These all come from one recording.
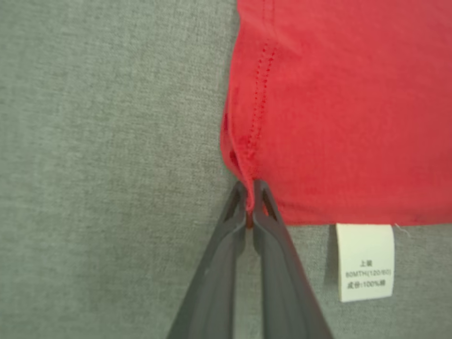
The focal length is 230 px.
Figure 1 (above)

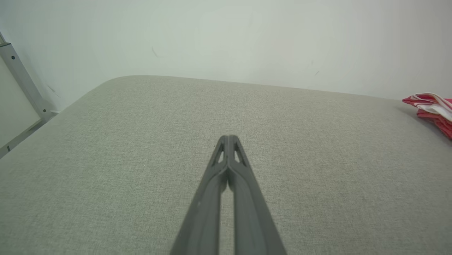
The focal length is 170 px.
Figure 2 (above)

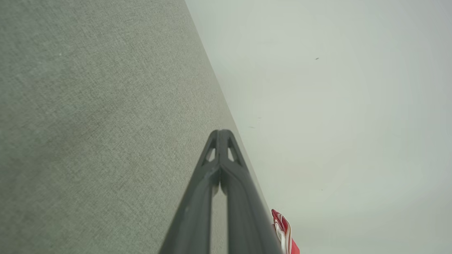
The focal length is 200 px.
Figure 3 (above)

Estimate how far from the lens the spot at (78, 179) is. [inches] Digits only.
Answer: 4.6
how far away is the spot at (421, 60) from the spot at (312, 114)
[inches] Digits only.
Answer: 11.4
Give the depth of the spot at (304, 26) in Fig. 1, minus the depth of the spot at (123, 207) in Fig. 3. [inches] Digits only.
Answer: -1.7
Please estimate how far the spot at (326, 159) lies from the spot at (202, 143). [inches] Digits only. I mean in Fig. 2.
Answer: 6.9
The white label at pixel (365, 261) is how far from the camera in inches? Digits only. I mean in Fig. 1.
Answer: 3.6
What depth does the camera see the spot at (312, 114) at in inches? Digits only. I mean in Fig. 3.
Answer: 25.1
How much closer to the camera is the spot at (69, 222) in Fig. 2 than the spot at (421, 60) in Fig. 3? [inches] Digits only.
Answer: 12.6
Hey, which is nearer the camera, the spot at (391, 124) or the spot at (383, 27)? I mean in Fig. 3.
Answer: spot at (383, 27)
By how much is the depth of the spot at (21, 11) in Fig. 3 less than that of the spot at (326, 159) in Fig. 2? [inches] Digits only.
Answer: 5.5
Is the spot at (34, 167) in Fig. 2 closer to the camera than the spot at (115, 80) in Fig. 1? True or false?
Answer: False.
